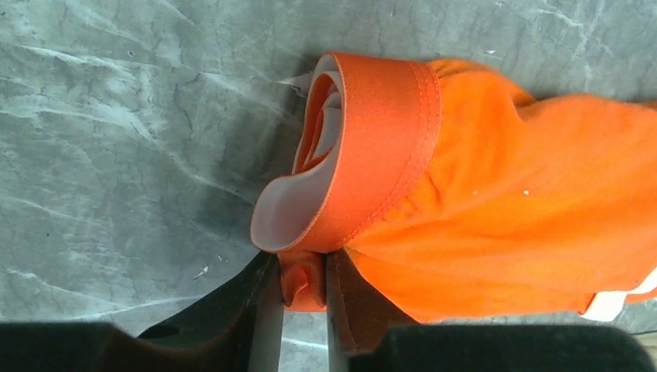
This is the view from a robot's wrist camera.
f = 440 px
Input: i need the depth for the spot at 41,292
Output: 13.0 cm or so.
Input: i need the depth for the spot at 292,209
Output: 11.7 cm or so.
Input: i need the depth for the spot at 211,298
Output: 9.1 cm or so.
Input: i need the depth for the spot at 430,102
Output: 10.8 cm or so.
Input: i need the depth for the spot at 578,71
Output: 15.4 cm or so.
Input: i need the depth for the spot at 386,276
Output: 15.5 cm or so.
